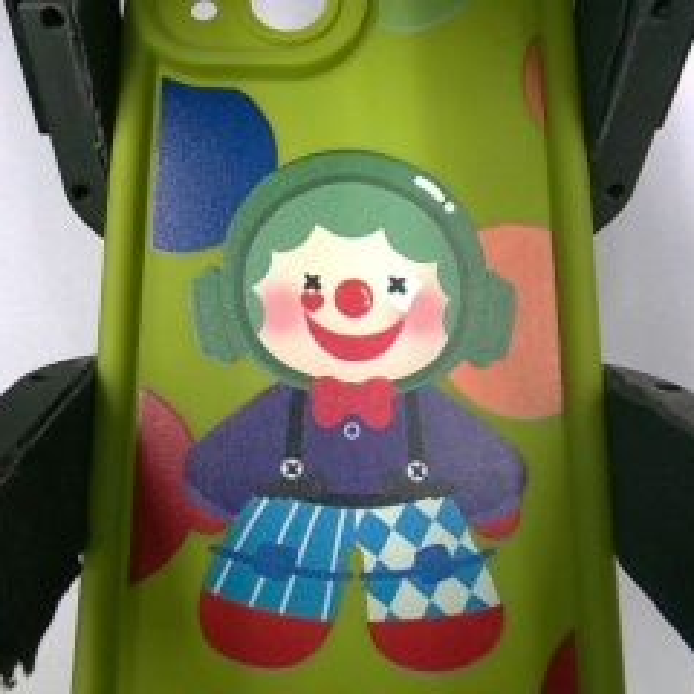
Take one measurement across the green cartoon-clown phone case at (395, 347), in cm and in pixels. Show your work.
Physical size ≈ 6.3 cm
Edge pixels: (102, 347), (597, 347)
Size in the image = 597 - 102 = 495 px
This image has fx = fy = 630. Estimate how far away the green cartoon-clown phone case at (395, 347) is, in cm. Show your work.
Depth = focal length · physical size / size in the image = 630 · 6.3 / 495 = 8.0 cm
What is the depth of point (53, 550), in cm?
6.9
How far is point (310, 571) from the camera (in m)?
0.075
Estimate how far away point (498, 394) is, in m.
0.080
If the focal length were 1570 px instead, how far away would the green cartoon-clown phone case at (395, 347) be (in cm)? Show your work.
Depth = focal length · physical size / size in the image = 1570 · 6.3 / 495 = 20.0 cm
